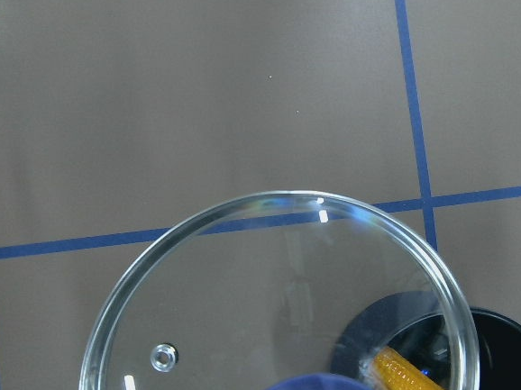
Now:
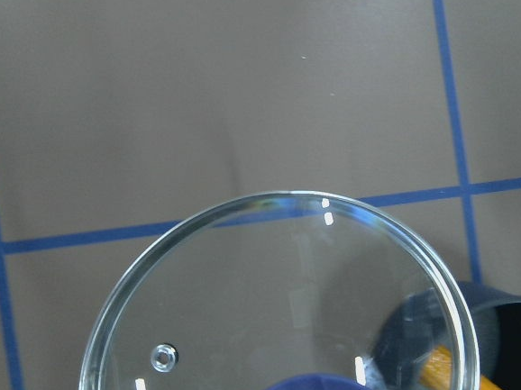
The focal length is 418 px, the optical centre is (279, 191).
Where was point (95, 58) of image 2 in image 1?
[73, 77]
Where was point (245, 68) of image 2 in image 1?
[214, 86]
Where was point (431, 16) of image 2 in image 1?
[393, 36]
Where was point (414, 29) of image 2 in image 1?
[377, 48]
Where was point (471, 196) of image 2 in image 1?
[432, 209]
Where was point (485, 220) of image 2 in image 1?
[446, 232]
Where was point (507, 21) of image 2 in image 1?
[468, 40]
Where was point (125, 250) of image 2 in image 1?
[99, 257]
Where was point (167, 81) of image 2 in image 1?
[140, 98]
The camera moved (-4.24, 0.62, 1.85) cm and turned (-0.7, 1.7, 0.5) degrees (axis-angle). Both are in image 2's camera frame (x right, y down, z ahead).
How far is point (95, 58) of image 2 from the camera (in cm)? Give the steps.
In image 1: (73, 77)
Lens distortion: small
With the camera's turn undone = (73, 77) rotated by (0.7, -1.7, -0.5) degrees = (56, 72)
Shift in x = 56 - 95 = -39 px
Pixels from centre = 56 - 279 = -223 px
Depth = (focal length * move right - pixels from centre * move ahead) / shift = (418 * (-4.24) - (-223) * 1.85) / (-39) = (-1772.32 - (-412.55)) / (-39) = -1359.77 / (-39) = 34.9 cm
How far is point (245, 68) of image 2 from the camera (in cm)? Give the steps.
In image 1: (214, 86)
Lens distortion: small
With the camera's turn undone = (214, 86) rotated by (0.7, -1.7, -0.5) degrees = (200, 81)
Shift in x = 200 - 245 = -45 px
Pixels from centre = 200 - 279 = -79 px
Depth = (focal length * move right - pixels from centre * move ahead) / shift = (418 * (-4.24) - (-79) * 1.85) / (-45) = (-1772.32 - (-146.15)) / (-45) = -1626.17 / (-45) = 36.1 cm
